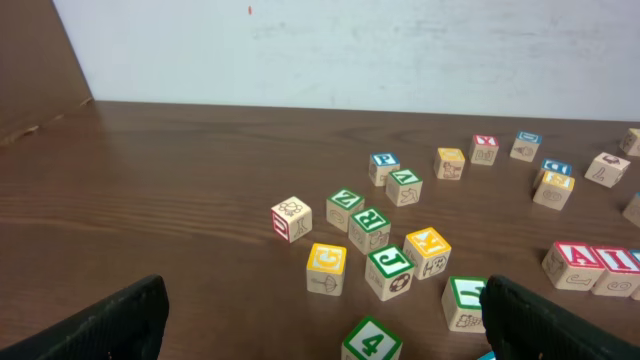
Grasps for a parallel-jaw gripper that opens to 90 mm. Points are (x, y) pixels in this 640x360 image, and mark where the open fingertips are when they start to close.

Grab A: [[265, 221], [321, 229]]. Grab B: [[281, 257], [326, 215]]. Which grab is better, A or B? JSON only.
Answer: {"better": "A", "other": "blocked"}

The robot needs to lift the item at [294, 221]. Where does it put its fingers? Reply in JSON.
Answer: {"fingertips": [[265, 245], [316, 209]]}

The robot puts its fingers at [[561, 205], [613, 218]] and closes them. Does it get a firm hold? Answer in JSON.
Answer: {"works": false, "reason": "finger_hits_object"}

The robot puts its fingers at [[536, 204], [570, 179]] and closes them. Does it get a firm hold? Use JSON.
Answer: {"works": true}

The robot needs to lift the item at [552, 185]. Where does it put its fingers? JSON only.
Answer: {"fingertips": [[523, 181], [576, 196]]}

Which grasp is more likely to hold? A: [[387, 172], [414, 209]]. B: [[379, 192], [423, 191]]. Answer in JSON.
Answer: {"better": "B", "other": "blocked"}

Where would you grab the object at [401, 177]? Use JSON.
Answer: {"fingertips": [[377, 195], [425, 190]]}

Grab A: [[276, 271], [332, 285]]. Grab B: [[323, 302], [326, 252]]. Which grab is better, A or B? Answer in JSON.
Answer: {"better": "B", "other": "finger_hits_object"}

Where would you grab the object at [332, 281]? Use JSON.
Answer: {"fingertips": [[298, 271], [356, 280]]}

